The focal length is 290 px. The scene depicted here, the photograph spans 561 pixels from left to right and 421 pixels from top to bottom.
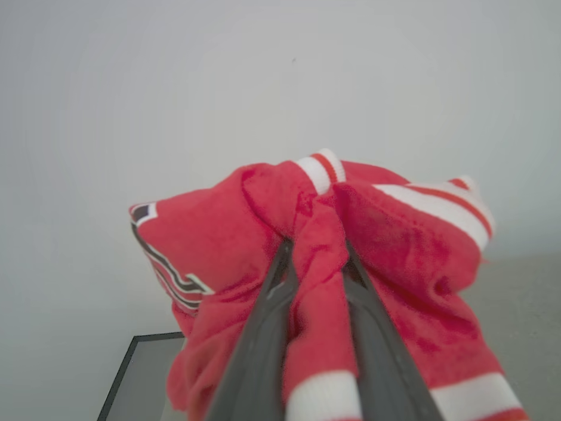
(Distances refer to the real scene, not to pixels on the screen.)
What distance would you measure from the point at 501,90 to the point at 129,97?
0.57 m

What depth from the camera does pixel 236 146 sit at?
1.624 feet

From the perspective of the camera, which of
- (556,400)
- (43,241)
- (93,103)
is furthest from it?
(43,241)

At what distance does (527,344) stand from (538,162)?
1.041 ft

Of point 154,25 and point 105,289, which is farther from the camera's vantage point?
point 105,289

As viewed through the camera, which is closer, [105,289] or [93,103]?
[93,103]

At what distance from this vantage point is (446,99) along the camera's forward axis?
420mm

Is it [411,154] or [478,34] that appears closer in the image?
[478,34]

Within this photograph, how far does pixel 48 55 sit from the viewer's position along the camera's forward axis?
42.8 cm

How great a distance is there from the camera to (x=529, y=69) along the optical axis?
1.250 feet

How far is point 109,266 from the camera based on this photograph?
2.090 feet

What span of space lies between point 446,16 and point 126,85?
46.6 centimetres

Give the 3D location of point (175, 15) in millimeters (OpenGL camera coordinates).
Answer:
(-139, 259, -392)

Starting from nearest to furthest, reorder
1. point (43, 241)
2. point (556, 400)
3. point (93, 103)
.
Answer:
1. point (556, 400)
2. point (93, 103)
3. point (43, 241)

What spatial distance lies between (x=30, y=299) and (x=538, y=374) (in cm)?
90.1

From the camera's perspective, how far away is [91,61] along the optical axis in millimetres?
435

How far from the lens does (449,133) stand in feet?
1.48

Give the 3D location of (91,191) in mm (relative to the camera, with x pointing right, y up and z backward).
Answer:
(-339, 34, -565)

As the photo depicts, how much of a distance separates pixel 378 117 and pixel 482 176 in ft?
0.76

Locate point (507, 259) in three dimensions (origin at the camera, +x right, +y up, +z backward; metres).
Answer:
(0.498, -0.109, -0.585)

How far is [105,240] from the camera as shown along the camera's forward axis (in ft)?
2.04

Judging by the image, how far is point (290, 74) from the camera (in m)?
0.42

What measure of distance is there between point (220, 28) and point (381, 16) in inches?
8.57
